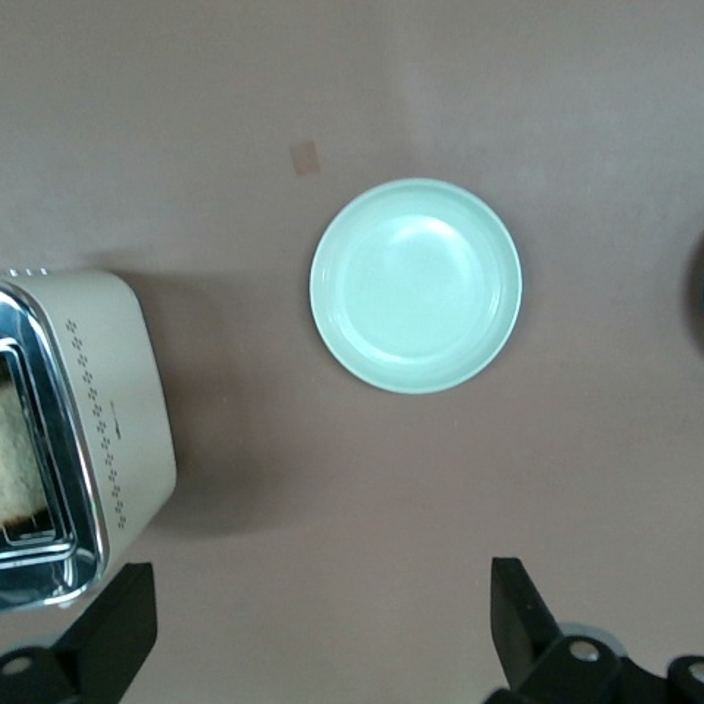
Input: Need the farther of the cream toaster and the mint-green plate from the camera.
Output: the mint-green plate
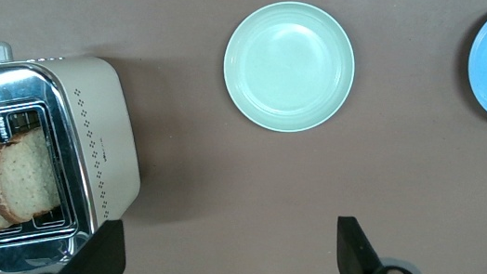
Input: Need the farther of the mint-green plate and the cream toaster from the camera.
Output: the mint-green plate
